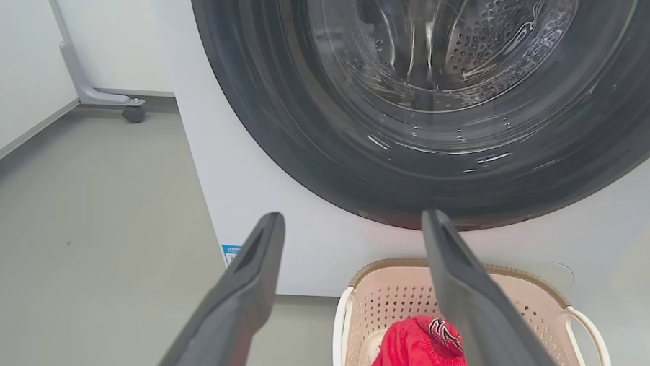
(1) Which is nearer in depth, the door at (478, 87) or pixel (182, 273)? Reply in plain English.
Solution: That would be the door at (478, 87).
(2) Which is nearer in depth, pixel (536, 237) or pixel (233, 32)? Reply in plain English.
Solution: That would be pixel (233, 32).
(3) Which is nearer in depth, pixel (171, 219) or pixel (300, 66)? Reply in plain English.
Solution: That would be pixel (300, 66).
(4) Which is nearer in depth, the steel drum at (499, 14) or pixel (17, 345)? Reply in plain English.
Solution: That would be the steel drum at (499, 14).
(5) Measure how far the door at (478, 87) and the steel drum at (499, 14) are from each other. Reply in plain English.
Solution: Roughly 0.076 m in a straight line.
